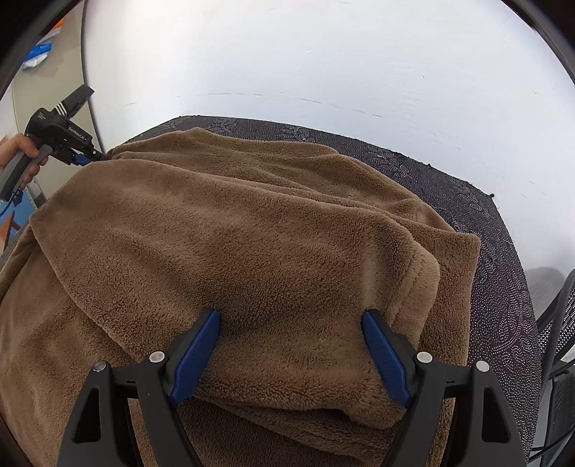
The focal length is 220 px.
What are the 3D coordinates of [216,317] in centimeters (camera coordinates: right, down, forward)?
(-3.4, 3.1, 9.6)

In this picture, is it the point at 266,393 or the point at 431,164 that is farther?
the point at 431,164

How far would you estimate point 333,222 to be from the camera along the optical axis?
125 mm

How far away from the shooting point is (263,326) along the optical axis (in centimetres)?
10.0

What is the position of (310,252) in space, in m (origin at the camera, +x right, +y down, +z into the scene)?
(0.011, 0.001, 0.116)

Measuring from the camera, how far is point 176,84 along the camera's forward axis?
15.43 inches

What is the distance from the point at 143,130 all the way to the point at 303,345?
0.809 meters

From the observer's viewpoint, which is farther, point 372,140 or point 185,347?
point 372,140

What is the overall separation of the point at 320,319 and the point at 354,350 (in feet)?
0.074

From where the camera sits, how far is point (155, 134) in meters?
0.369

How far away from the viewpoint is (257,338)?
96 millimetres

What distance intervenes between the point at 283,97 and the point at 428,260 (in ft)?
1.287

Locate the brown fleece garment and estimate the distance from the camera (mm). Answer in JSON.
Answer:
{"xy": [252, 259], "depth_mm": 113}

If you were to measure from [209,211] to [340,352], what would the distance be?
0.376 ft

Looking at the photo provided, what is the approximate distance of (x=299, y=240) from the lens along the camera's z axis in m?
0.121

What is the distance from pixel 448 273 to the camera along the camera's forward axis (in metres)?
0.124

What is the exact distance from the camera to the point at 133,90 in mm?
433

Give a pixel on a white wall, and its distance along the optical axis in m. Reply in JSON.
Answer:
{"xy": [323, 65], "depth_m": 0.275}

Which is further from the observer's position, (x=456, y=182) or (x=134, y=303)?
(x=456, y=182)
